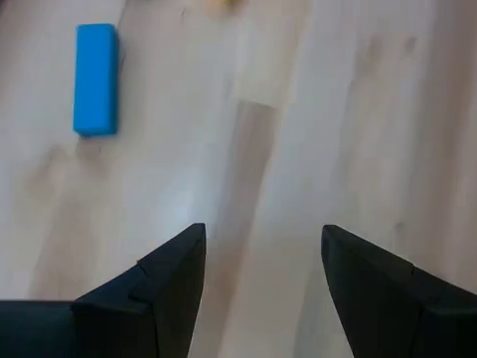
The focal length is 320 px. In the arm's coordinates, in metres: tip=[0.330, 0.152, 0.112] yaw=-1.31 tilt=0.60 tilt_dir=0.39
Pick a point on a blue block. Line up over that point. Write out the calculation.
Blue block: pixel (97, 43)
Spot straight below the gripper: (266, 249)
Offset right in the image: about -0.111 m
Offset up in the image: about 0.136 m
Image right, in the arm's axes = (cos(yaw), sin(yaw)) = (cos(-1.31), sin(-1.31)) = (0.258, -0.966)
Image up, in the arm's axes = (-sin(yaw), cos(yaw)) = (0.966, 0.258)
Move = offset right * image right + offset up * image up = -0.111 * (0.258, -0.966) + 0.136 * (0.966, 0.258) = (0.103, 0.142) m
New position = tip + move = (0.330, 0.152) + (0.103, 0.142) = (0.433, 0.294) m
Length of the move = sqrt(0.103^2 + 0.142^2) = 0.175 m
Lined up to begin with (within 0.02 m)? 0.175 >= 0.02, so no
